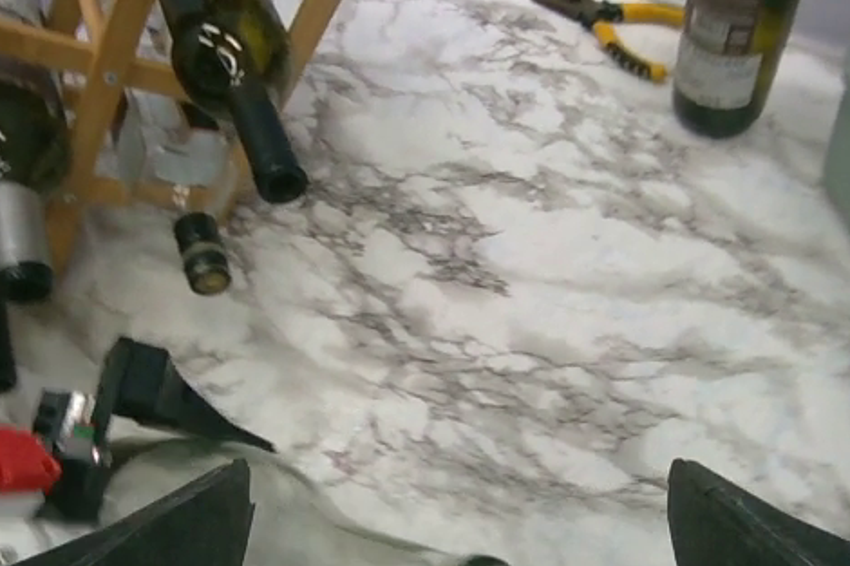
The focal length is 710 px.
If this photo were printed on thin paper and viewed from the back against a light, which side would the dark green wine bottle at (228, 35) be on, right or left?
Right.
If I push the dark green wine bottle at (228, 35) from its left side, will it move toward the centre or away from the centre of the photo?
Toward the centre.
